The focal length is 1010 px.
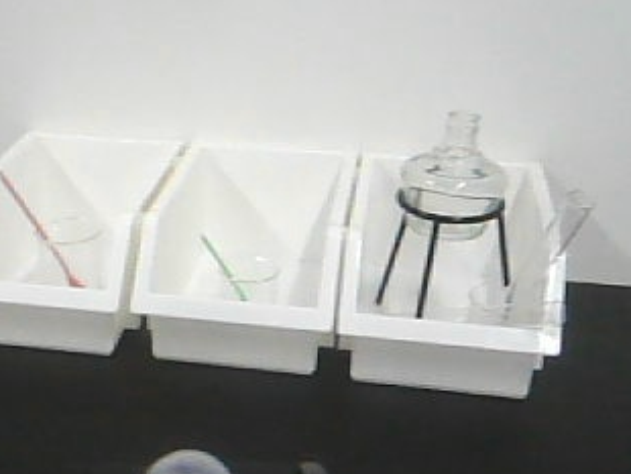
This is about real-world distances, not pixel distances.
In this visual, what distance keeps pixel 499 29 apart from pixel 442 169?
6.41 inches

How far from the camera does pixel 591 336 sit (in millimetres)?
851

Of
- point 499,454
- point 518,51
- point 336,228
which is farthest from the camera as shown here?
point 518,51

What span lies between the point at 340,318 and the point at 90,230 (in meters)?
0.300

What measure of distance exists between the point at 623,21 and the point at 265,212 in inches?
13.13

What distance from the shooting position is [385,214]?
0.856 m

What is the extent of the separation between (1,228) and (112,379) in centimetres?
17.5

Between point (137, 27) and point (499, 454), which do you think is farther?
point (137, 27)

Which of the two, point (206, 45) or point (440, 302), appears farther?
point (206, 45)

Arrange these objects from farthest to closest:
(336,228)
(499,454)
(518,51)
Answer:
(518,51)
(336,228)
(499,454)

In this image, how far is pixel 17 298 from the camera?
73.6 centimetres

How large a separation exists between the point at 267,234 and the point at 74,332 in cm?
23.0

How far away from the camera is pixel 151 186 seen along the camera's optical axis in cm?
83.5

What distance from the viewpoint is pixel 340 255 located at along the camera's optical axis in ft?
2.444

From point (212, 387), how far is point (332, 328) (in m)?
0.100

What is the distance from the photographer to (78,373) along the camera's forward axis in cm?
74.9

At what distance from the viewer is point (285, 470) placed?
4.53 inches

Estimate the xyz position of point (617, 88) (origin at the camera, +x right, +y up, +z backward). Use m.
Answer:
(0.245, 0.121, -0.870)

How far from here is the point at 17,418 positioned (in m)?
0.691

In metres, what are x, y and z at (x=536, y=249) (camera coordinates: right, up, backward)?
(0.163, -0.010, -0.778)

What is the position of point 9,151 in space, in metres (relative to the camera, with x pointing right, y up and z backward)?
(-0.272, 0.077, -0.875)

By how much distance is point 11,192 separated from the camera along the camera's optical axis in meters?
0.840
